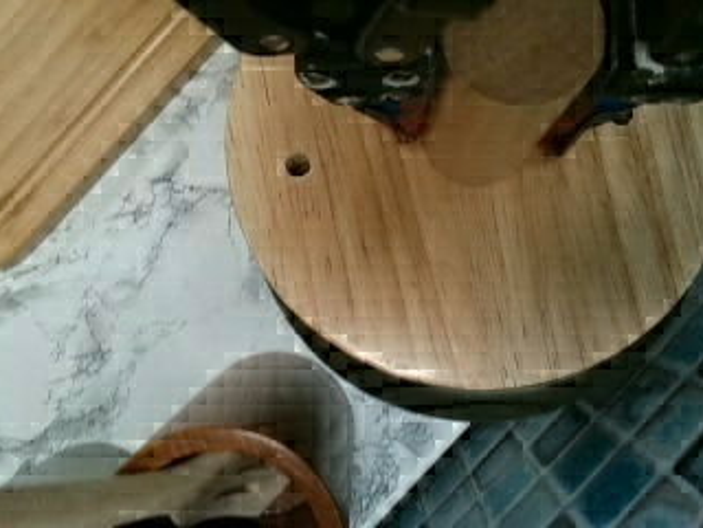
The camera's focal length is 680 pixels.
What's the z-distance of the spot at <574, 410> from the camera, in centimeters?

31.6 centimeters

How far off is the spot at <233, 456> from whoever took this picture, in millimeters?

263 millimeters

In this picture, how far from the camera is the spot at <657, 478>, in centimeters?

23.5 centimeters

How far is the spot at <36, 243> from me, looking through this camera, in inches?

14.6 inches

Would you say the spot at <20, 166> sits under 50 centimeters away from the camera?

Yes

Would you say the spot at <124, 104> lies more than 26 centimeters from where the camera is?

Yes

